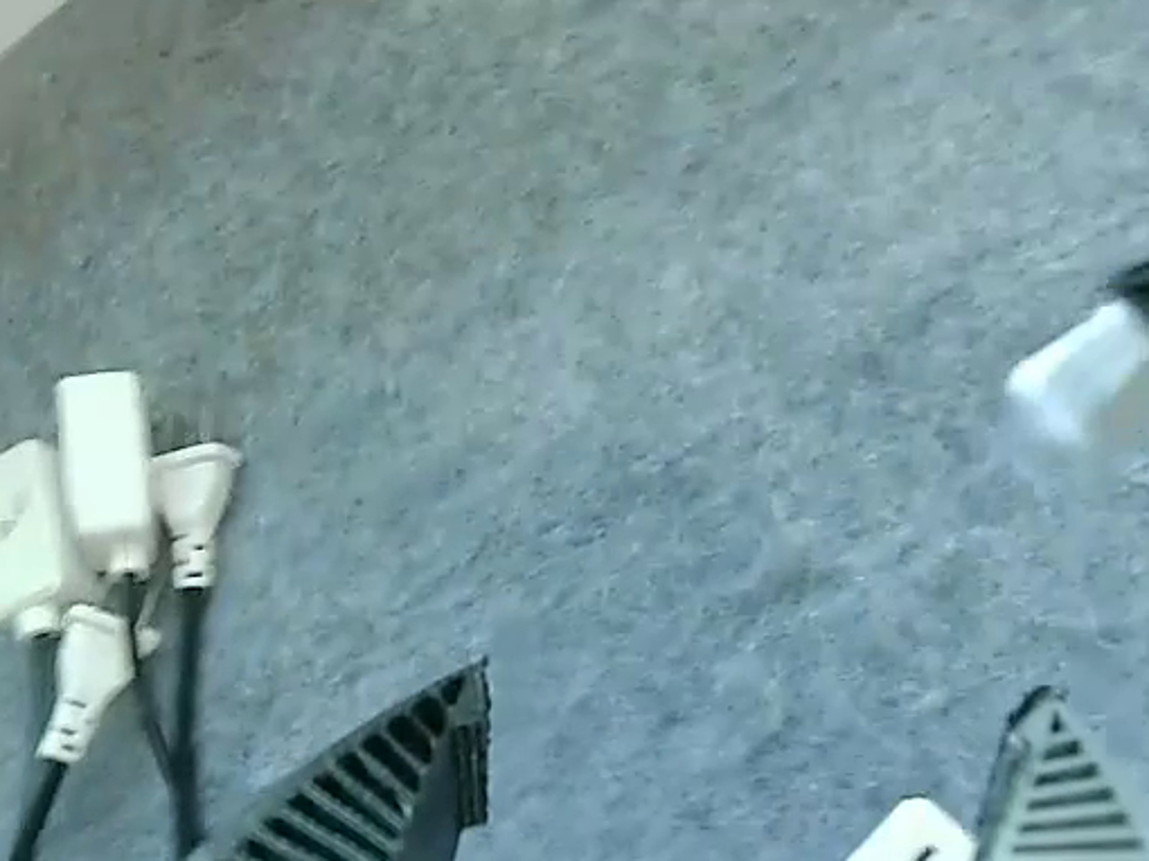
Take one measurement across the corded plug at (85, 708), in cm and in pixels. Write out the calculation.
Real span ~ 4.2 cm
Edge pixels: (74, 762), (105, 612)
Apparent span = sqrt((105 - 74)**2 + (762 - 612)**2) = 153 px
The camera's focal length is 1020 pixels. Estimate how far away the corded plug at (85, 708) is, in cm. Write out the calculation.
Distance = focal length * real span / apparent span = 1020 * 4.2 / 153 = 28.0 cm
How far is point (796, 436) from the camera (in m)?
0.250
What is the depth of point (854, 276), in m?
0.260
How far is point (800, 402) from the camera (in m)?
0.253
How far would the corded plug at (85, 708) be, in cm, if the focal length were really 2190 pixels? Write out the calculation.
Distance = focal length * real span / apparent span = 2190 * 4.2 / 153 = 60.1 cm
